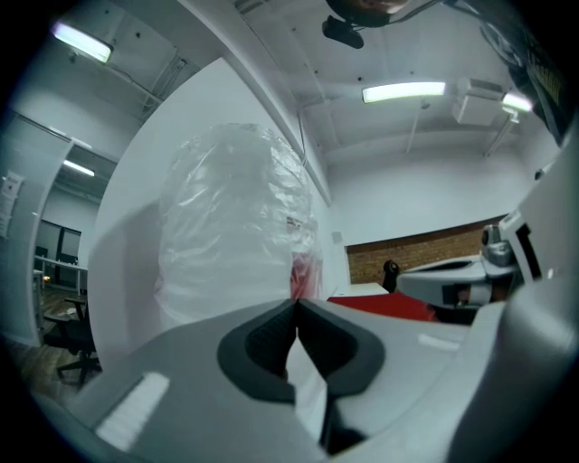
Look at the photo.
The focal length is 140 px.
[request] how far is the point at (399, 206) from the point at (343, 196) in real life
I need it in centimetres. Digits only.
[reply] 91.0
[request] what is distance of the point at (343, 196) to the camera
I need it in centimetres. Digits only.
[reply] 211.6
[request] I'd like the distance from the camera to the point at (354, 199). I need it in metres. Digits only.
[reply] 2.050
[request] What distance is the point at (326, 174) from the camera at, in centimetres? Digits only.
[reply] 203.2
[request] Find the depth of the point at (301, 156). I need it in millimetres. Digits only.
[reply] 1096
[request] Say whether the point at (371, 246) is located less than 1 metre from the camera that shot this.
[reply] no
